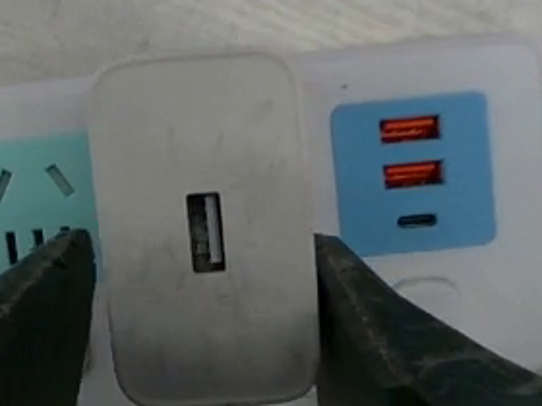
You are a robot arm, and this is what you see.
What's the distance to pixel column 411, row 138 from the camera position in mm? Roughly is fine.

Around 168 mm.

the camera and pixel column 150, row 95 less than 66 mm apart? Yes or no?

No

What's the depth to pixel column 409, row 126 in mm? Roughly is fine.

Its depth is about 168 mm.

